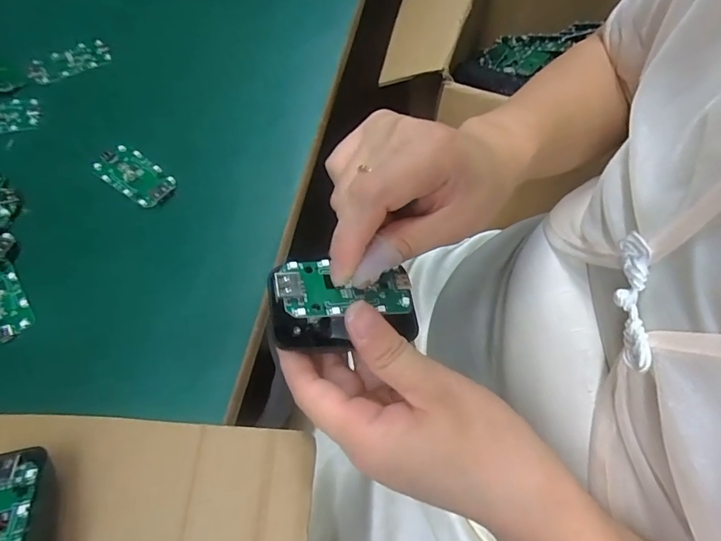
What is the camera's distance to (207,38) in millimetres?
429

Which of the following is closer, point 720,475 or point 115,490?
point 720,475

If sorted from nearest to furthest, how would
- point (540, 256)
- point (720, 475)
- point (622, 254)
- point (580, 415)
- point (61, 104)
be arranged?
1. point (720, 475)
2. point (622, 254)
3. point (580, 415)
4. point (540, 256)
5. point (61, 104)

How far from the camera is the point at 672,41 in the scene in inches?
8.76

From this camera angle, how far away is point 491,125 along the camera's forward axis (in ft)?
0.81

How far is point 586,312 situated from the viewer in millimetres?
252

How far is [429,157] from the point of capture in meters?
0.18

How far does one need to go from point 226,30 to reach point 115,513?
418 millimetres

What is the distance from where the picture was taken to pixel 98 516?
8.32 inches

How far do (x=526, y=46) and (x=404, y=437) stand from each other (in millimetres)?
784

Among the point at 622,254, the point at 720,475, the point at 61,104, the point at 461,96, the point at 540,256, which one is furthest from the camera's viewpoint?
the point at 461,96

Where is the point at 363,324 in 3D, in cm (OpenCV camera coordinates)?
(0.1, 2.3, 18.3)

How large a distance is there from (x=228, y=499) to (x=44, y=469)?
0.280 ft

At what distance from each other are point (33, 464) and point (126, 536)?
0.06 meters

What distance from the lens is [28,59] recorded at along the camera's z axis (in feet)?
1.17

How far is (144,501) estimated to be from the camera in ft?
0.70

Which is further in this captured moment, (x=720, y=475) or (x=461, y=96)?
(x=461, y=96)

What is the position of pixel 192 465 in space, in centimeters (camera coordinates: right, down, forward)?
(-8.6, 9.9, 22.2)

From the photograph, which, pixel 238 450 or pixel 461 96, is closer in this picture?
pixel 238 450

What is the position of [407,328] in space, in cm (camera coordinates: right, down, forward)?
(2.2, 2.7, 20.5)

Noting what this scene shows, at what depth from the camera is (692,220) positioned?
0.18 metres

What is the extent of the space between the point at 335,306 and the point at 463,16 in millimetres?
482

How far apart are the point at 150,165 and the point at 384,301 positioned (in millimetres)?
215
